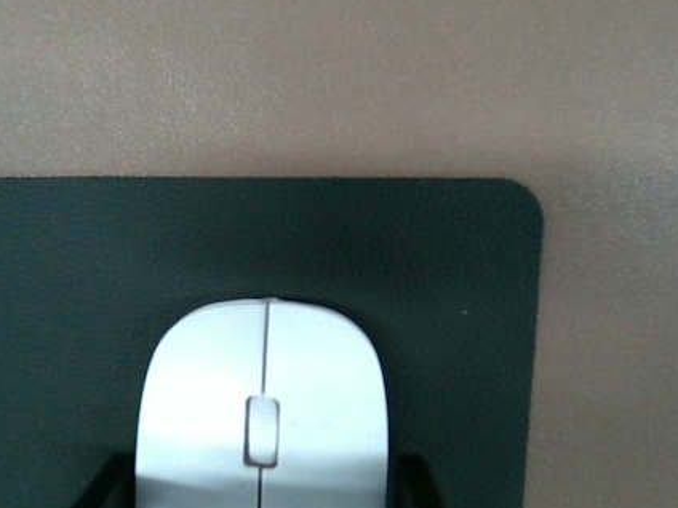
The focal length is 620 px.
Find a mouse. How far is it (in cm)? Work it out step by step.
Position in the image: (263, 451)
Endpoints: (135, 472), (386, 472)
Size in the image = 386 - 135 = 251 px
True size: about 5.8 cm
Distance = focal length * true size / size in the image = 620 * 5.8 / 251 = 14.3 cm
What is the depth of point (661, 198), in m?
0.150
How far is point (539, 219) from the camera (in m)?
0.150
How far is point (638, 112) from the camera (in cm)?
14.7
